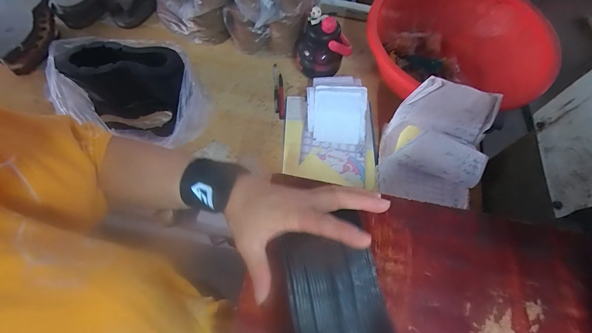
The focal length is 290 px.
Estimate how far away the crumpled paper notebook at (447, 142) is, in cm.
61.2
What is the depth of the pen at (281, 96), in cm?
71.6
